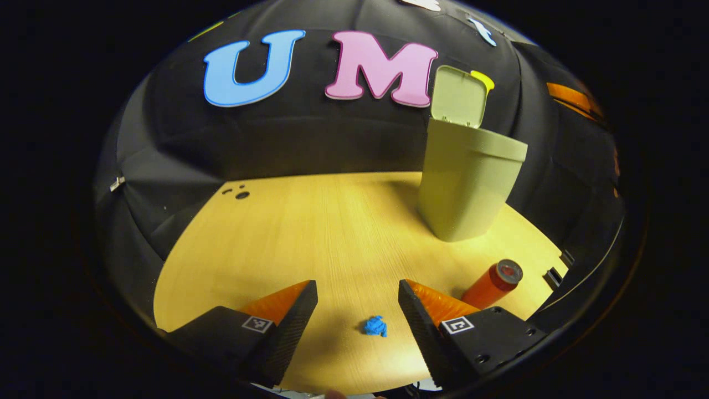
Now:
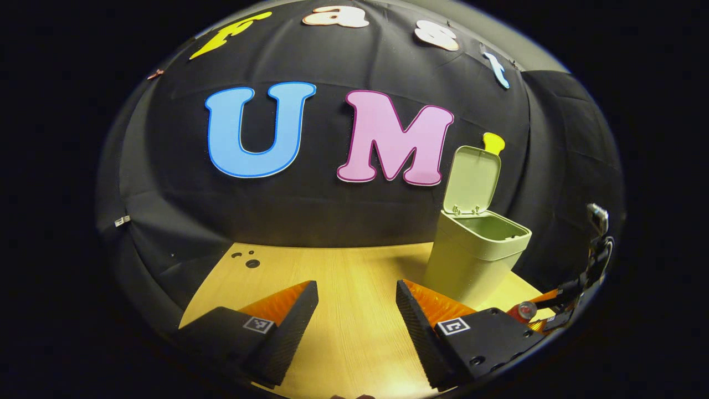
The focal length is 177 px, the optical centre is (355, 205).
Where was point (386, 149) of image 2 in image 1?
[373, 73]
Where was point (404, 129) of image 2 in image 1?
[389, 58]
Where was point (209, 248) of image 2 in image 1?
[201, 192]
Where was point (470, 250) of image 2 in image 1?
[463, 141]
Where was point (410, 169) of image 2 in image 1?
[398, 90]
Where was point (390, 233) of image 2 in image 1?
[382, 156]
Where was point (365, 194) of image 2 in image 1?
[354, 110]
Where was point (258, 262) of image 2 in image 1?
[248, 194]
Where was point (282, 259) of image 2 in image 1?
[272, 187]
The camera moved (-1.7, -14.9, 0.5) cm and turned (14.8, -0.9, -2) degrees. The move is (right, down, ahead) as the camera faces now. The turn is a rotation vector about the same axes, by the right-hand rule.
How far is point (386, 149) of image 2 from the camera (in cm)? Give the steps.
Same point in image 1: (373, 73)
Lens distortion: too large to triangulate
Depth ≈ 48.0 cm
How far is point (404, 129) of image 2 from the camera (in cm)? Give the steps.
Same point in image 1: (389, 58)
Lens distortion: too large to triangulate
Depth ≈ 46.1 cm
